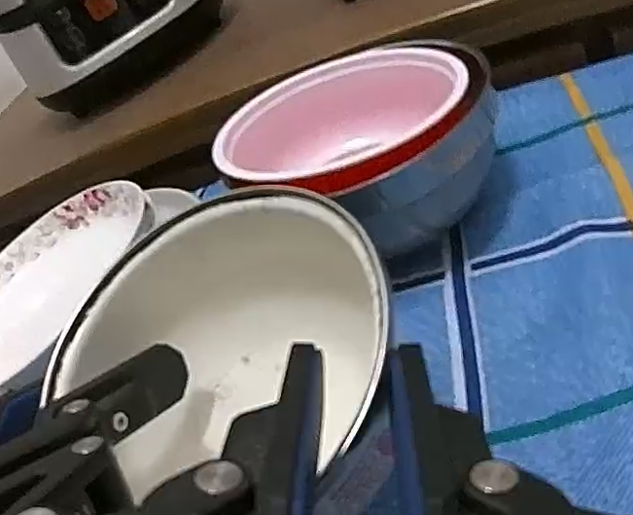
measured depth of the spot at pixel (571, 216) = 9.1 inches
range to the spot at pixel (76, 365) = 6.7 inches
depth of the spot at pixel (492, 18) = 12.5 inches
which farther the spot at pixel (422, 265) or the spot at pixel (187, 85) = The spot at pixel (187, 85)
